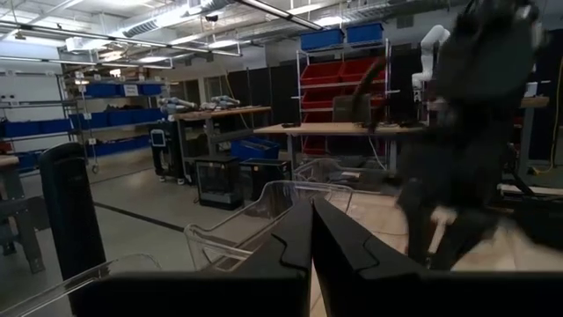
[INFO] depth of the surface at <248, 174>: 284.6 cm.
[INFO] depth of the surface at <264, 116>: 462.6 cm.
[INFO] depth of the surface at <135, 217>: 293.9 cm.
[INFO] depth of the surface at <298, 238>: 7.2 cm.
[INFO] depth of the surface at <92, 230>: 100.9 cm.
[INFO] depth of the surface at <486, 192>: 24.3 cm.
